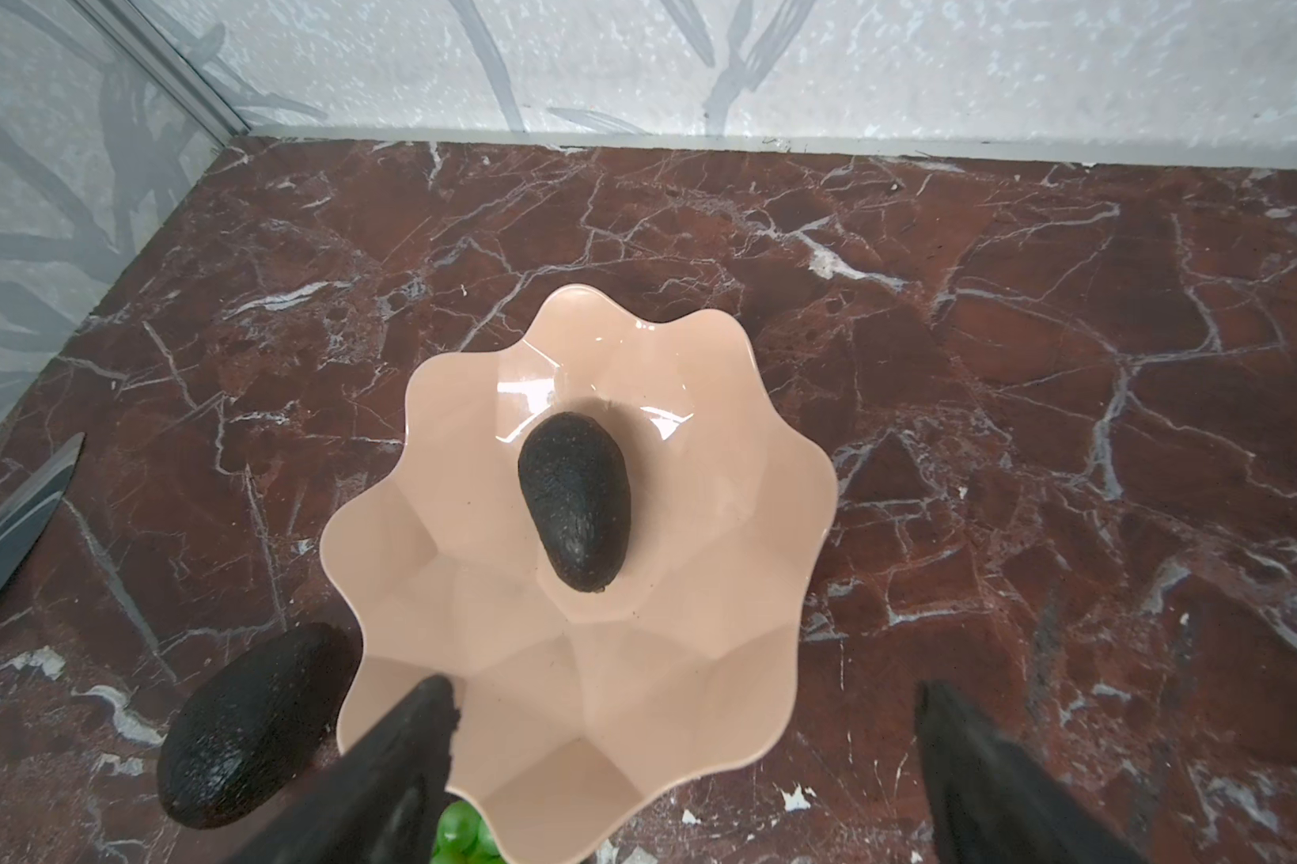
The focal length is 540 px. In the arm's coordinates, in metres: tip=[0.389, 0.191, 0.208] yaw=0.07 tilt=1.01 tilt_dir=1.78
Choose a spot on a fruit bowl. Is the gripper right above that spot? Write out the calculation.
Fruit bowl: at (625, 688)
Going straight down, the gripper lands at: (744, 715)
Offset right in the picture ≈ -0.061 m
Offset up in the picture ≈ 0.011 m
Picture right, in the arm's axes = (cos(yaw), sin(yaw)) = (cos(0.07), sin(0.07)) = (0.998, 0.070)
Picture up, in the arm's axes = (-sin(yaw), cos(yaw)) = (-0.070, 0.998)
Move = offset right · picture right + offset up · picture up = -0.061 · (0.998, 0.070) + 0.011 · (-0.070, 0.998) = (-0.062, 0.007) m
New position = tip + move = (0.389, 0.191) + (-0.062, 0.007) = (0.327, 0.198) m
Length of the move = √((-0.062)² + 0.007²) = 0.062 m
Lined up (within 0.02 m)? 0.062 ≥ 0.02, so no
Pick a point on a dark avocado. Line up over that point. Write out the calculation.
Dark avocado: at (572, 471)
Going straight down, the gripper lands at: (744, 715)
Offset right in the picture ≈ -0.081 m
Offset up in the picture ≈ 0.103 m
Picture right, in the arm's axes = (cos(yaw), sin(yaw)) = (cos(0.07), sin(0.07)) = (0.998, 0.070)
Picture up, in the arm's axes = (-sin(yaw), cos(yaw)) = (-0.070, 0.998)
Move = offset right · picture right + offset up · picture up = -0.081 · (0.998, 0.070) + 0.103 · (-0.070, 0.998) = (-0.088, 0.097) m
New position = tip + move = (0.389, 0.191) + (-0.088, 0.097) = (0.301, 0.288) m
Length of the move = √((-0.088)² + 0.097²) = 0.131 m
Lined up already (within 0.02 m)? 0.131 ≥ 0.02, so no
